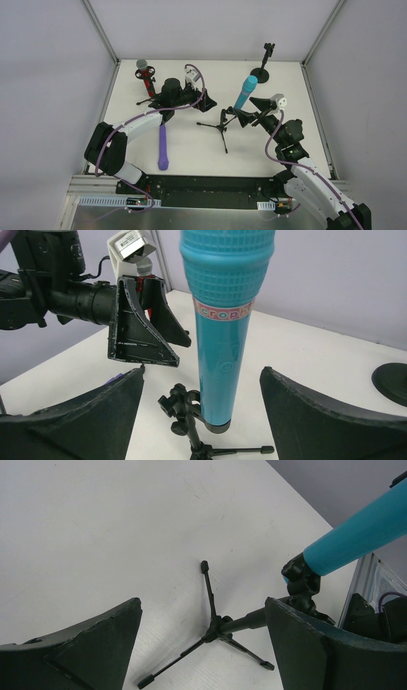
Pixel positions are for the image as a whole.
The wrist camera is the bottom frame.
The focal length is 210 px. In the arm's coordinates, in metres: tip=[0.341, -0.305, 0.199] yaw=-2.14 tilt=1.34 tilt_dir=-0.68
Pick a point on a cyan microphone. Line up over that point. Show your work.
Cyan microphone: pixel (359, 536)
Spot straight below the gripper: (155, 638)
Offset right in the picture ≈ 0.101 m
Offset up in the picture ≈ 0.047 m
Picture right, in the arm's axes = (cos(yaw), sin(yaw)) = (cos(-2.14), sin(-2.14)) = (-0.539, -0.842)
Picture up, in the arm's axes = (-sin(yaw), cos(yaw)) = (0.842, -0.539)
Move = offset right × picture right + offset up × picture up = 0.101 × (-0.539, -0.842) + 0.047 × (0.842, -0.539) = (-0.015, -0.110) m
Target = tip + move = (0.341, -0.305) + (-0.015, -0.110) = (0.326, -0.415) m
Distance to move = √((-0.015)² + (-0.110)²) = 0.111 m
Lined up to begin with (within 0.02 m)? 0.111 ≥ 0.02, so no
